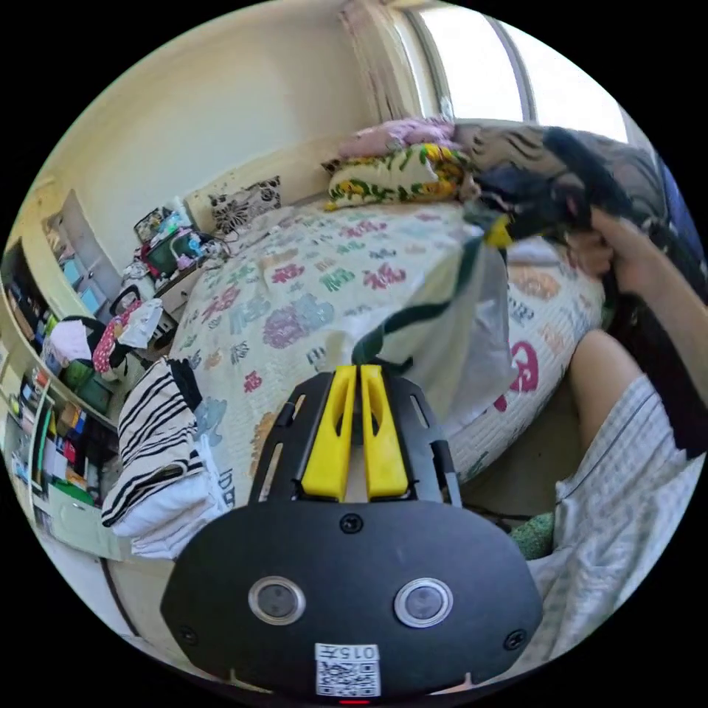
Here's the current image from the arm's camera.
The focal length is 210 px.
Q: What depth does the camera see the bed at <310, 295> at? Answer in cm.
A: About 72.2 cm.
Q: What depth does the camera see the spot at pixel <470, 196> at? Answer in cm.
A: About 105.6 cm.
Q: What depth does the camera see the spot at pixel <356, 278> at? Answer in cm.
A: About 71.2 cm.
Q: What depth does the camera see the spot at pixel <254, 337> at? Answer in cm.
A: About 65.3 cm.
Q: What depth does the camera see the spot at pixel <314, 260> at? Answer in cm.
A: About 89.8 cm.
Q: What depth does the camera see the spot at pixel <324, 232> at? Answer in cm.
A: About 114.0 cm.
